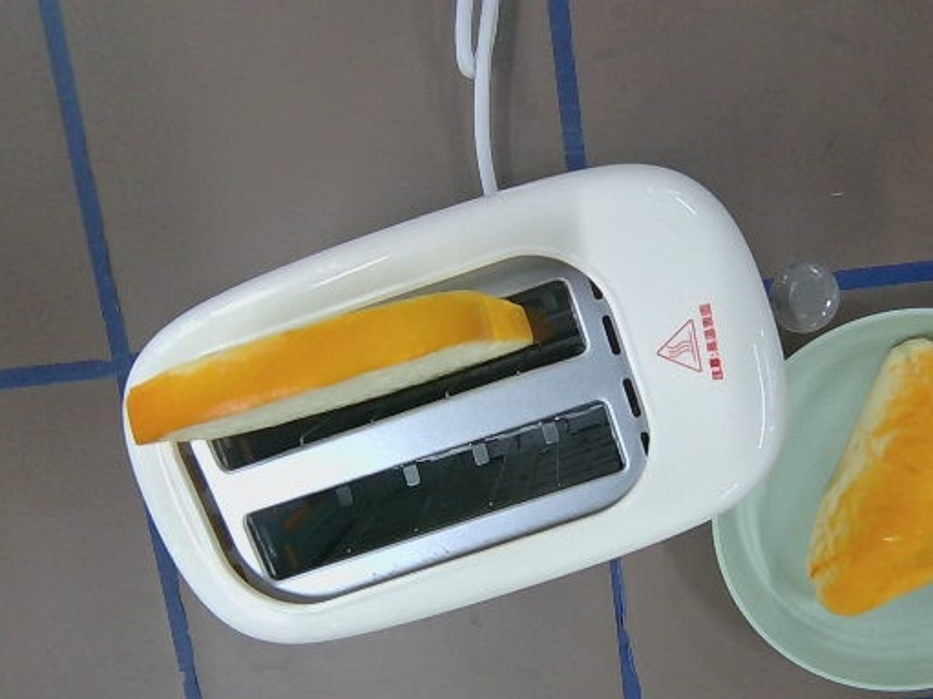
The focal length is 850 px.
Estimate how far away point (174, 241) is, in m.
0.426
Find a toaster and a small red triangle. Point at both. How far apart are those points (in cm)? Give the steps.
Toaster: pixel (283, 502), depth ≈ 29.2 cm
Small red triangle: pixel (681, 347), depth ≈ 27.2 cm
Gap across the image ≈ 14.4 cm
Depth gap = 29.2 - 27.2 = 2.0 cm
Straight-line distance = √(gap across the image² + depth gap²) = √(14.4² + 2.0²) = 14.5 cm
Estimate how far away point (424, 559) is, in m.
0.295
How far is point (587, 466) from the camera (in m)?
0.302
